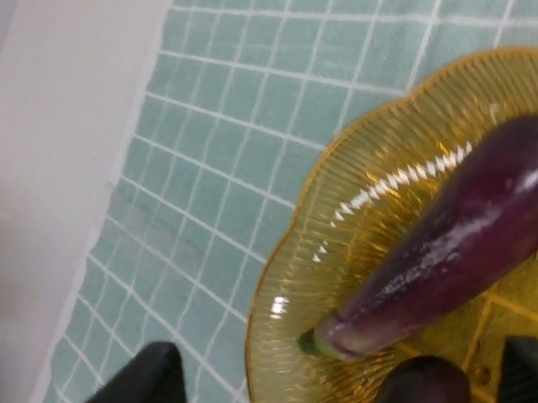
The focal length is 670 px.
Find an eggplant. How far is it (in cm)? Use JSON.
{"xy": [496, 212], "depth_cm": 24.9}
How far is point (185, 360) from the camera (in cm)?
46.7
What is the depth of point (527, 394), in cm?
10.1
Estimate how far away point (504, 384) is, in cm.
11.3
